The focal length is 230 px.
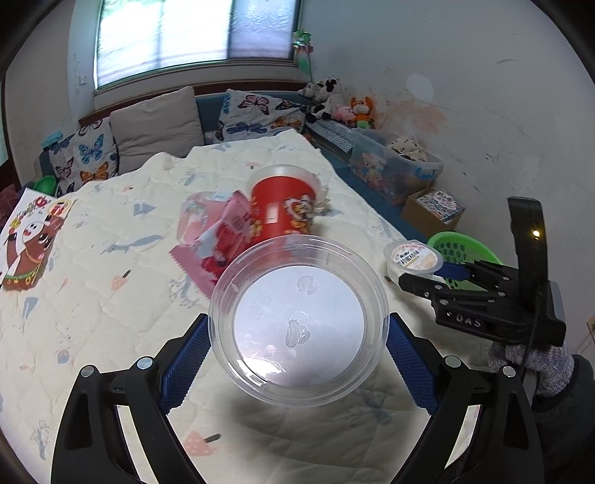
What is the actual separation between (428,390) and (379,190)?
1.076m

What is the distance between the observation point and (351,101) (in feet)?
4.085

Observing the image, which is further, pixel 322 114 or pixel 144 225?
pixel 322 114

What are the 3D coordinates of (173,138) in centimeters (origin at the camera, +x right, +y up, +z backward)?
(-76.2, 71.2, -114.5)

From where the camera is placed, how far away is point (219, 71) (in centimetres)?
153.2

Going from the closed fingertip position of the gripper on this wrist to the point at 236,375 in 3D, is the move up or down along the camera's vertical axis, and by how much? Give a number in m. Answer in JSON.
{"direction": "down", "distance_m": 0.026}

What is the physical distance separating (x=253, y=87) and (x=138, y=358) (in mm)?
1981

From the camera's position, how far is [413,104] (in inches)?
36.45

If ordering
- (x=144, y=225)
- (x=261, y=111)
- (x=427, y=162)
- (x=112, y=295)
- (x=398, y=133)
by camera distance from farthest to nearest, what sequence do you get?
(x=261, y=111) → (x=398, y=133) → (x=427, y=162) → (x=144, y=225) → (x=112, y=295)

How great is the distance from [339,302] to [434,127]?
120.2 cm

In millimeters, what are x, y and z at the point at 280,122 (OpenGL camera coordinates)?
(-109, 870, -1348)

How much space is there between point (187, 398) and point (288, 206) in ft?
0.662

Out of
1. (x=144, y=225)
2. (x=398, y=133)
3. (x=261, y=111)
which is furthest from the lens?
(x=261, y=111)

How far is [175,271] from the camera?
0.242 metres

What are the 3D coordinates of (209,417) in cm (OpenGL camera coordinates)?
(-7.1, -13.3, -14.1)

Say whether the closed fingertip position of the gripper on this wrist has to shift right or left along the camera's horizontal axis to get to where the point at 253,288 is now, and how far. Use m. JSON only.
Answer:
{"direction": "left", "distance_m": 0.023}

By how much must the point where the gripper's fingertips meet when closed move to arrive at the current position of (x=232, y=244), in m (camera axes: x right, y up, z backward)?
(-0.065, 0.043, -0.094)

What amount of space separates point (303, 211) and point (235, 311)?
0.140m

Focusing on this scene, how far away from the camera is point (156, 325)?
0.193 metres

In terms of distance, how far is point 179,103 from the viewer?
41.68 inches

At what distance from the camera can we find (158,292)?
220 mm

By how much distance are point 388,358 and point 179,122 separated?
5.038 ft

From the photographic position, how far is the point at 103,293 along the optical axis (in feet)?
0.668

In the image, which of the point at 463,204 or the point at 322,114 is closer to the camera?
the point at 463,204

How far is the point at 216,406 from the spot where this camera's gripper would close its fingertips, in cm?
11.4

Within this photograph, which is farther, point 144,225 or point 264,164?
point 264,164

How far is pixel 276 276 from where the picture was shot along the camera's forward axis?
12.1 cm
